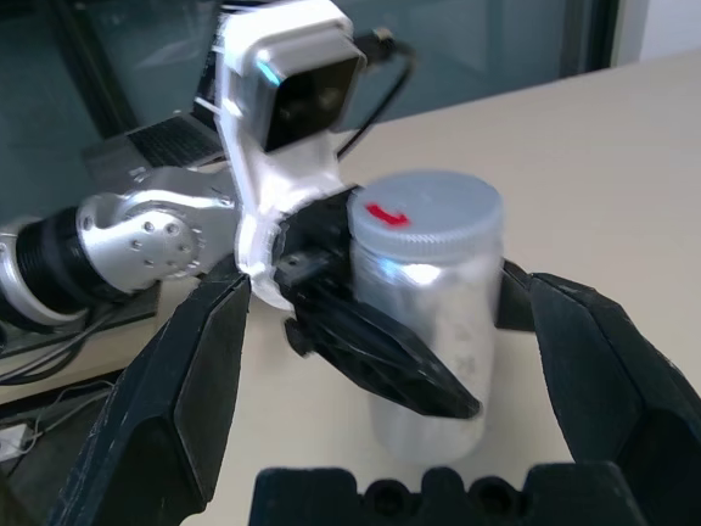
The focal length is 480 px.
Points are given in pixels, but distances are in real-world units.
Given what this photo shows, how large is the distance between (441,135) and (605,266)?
343 mm

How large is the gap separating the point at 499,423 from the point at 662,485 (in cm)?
21.0

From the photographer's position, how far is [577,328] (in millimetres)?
101

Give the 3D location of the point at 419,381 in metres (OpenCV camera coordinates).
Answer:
(0.023, 0.040, 0.159)

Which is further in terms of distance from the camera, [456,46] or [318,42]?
[456,46]

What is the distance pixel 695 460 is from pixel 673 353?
26.8cm

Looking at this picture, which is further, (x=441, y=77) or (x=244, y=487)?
(x=441, y=77)

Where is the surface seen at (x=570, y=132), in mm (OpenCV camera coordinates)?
(272, -162, 588)

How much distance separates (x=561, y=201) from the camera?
0.461 meters

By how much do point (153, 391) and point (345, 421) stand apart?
0.234 m

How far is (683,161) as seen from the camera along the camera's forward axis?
0.481 m

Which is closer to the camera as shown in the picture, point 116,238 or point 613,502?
point 613,502

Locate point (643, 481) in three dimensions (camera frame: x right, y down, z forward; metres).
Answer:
(0.050, 0.037, 0.081)

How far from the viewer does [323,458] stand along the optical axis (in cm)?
27.8

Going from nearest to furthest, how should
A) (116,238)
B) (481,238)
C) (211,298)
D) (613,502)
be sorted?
(613,502) → (211,298) → (481,238) → (116,238)

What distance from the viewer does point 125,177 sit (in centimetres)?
65.3

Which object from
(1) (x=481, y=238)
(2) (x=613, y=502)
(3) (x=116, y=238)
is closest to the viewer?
(2) (x=613, y=502)

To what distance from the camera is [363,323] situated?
6.80 inches

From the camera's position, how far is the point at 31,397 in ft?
4.194

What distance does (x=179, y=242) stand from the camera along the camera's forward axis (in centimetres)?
27.4

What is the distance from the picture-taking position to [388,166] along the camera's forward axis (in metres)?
0.605

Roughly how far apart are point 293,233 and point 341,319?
55mm

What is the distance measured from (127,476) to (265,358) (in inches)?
11.56
